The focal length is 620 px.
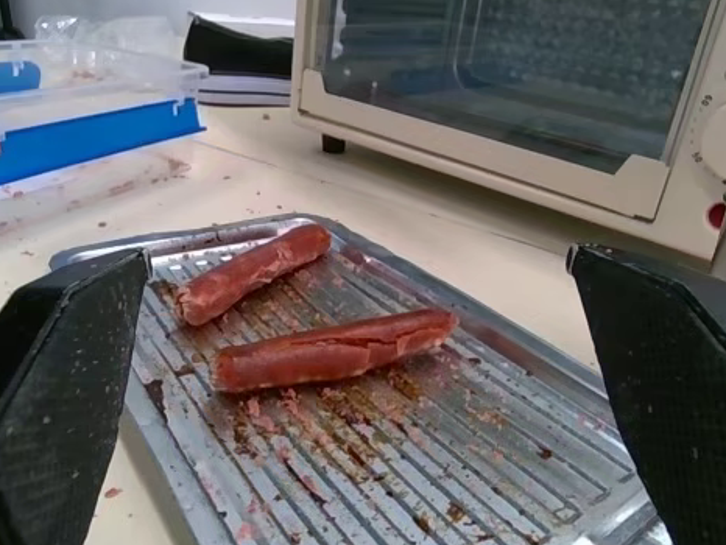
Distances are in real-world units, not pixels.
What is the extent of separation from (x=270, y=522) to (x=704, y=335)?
0.120 metres

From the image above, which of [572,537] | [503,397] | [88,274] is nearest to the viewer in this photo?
[88,274]

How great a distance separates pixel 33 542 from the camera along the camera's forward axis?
0.062 metres

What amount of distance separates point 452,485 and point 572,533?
33 mm

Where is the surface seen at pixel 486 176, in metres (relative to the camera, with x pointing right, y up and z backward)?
(0.072, 0.057, -0.362)

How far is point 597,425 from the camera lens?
20.6 cm

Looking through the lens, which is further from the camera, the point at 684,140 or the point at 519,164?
the point at 519,164

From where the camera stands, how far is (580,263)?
4.02 inches

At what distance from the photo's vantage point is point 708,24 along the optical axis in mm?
276

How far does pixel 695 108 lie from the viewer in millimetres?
285

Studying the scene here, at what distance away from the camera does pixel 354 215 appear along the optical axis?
0.369 meters

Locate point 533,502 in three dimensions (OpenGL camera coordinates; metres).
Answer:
(0.047, -0.063, -0.175)

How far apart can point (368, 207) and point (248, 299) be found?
0.146m

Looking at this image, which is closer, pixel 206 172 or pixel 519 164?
pixel 519 164

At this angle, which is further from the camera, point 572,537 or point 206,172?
point 206,172

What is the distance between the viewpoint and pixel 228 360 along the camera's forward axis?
0.193 metres

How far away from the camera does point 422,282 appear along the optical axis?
0.278 metres

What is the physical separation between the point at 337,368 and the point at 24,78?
0.335 m

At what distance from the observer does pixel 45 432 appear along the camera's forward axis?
6.4cm

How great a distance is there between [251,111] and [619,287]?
0.526 meters

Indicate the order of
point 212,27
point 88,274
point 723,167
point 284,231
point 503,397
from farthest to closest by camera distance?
1. point 212,27
2. point 284,231
3. point 723,167
4. point 503,397
5. point 88,274

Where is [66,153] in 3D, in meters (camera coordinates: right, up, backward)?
(-0.143, 0.058, -0.284)

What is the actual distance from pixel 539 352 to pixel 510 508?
3.03 inches
